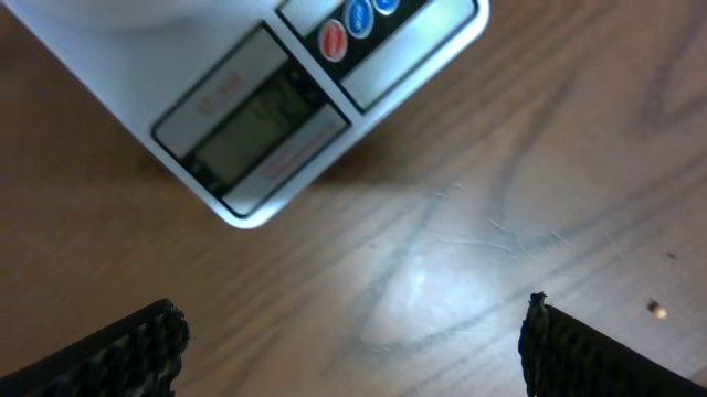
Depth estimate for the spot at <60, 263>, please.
It's about 18.2 centimeters away.
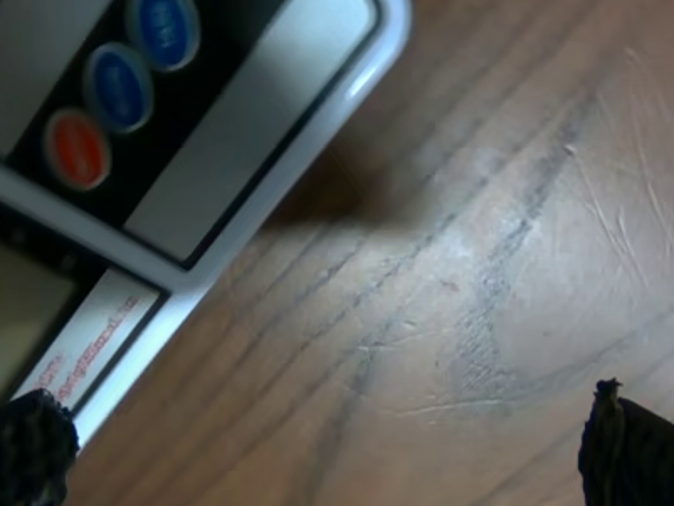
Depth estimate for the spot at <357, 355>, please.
It's about 15.0 centimeters away.
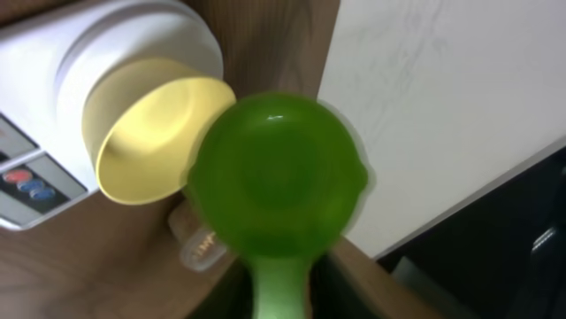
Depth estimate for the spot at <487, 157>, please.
It's about 44.0 centimeters away.
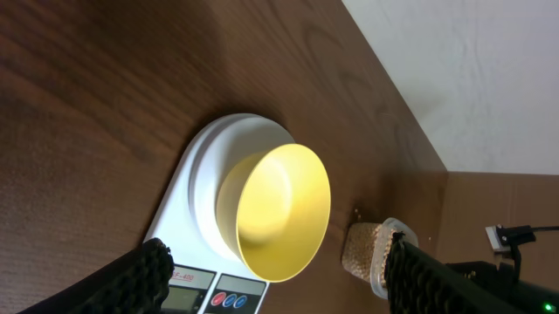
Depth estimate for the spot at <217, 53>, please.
It's about 28.5 centimeters away.
